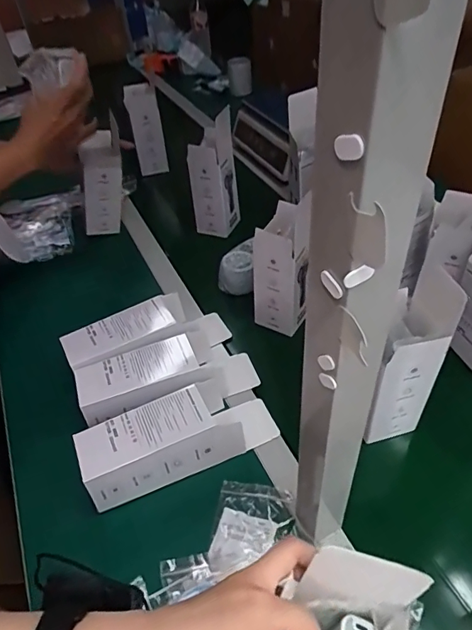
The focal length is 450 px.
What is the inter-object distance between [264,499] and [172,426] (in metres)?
0.142

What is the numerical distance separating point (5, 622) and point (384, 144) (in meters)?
0.358

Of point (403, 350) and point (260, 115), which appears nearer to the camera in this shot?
point (403, 350)

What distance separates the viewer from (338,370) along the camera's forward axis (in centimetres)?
28.7

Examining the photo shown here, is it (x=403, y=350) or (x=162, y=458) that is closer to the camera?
(x=403, y=350)

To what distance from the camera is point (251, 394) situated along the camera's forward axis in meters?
0.654

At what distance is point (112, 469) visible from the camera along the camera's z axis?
0.515 metres

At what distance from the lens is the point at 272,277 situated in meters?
0.670

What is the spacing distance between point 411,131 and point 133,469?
464mm

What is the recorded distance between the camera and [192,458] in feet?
1.829

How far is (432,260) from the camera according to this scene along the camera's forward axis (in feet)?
2.015

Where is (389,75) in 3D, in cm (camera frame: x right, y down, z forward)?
(5.6, -8.8, 16.6)

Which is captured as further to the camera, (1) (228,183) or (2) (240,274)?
(1) (228,183)

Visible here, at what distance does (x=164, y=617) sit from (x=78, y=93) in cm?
63.1

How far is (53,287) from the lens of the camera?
95.4 cm

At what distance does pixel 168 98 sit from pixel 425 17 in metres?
0.967

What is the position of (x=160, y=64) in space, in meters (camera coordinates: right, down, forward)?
(-0.267, -0.880, 1.595)

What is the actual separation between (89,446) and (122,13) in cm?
156.5

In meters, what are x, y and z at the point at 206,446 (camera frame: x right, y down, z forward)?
(-0.037, 0.162, 0.558)

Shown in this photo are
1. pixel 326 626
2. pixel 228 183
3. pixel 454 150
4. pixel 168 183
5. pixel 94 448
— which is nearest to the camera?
pixel 326 626

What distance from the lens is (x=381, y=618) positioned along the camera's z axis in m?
0.309

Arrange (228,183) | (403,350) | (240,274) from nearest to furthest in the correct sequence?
(403,350) < (240,274) < (228,183)

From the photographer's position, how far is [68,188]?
1.067 meters
